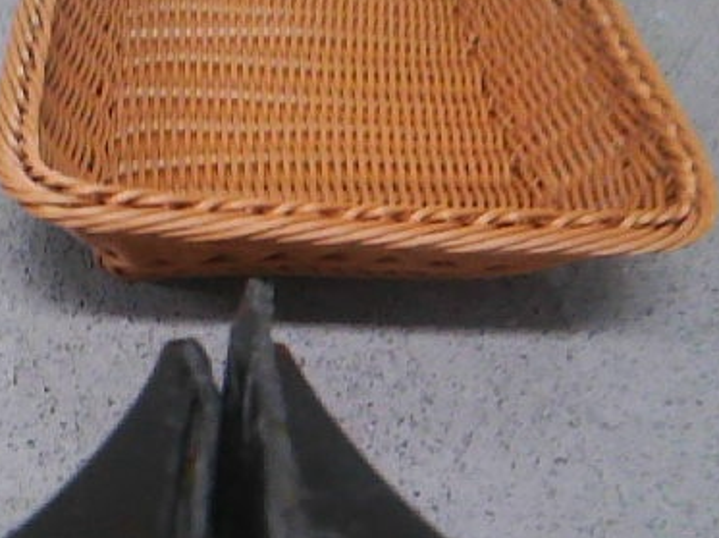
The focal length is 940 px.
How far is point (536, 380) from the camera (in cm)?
33.7
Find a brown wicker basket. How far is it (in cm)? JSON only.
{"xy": [324, 39], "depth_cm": 44.1}
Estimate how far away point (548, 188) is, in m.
0.378
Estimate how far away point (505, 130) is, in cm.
40.8
